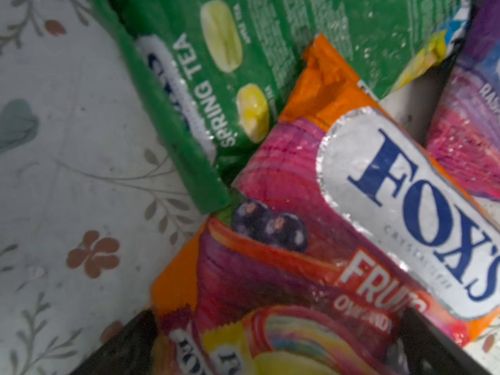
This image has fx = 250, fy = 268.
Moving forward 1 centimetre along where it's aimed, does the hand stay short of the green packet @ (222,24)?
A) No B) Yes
B
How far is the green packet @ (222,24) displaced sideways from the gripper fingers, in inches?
Left 0.6 inches.
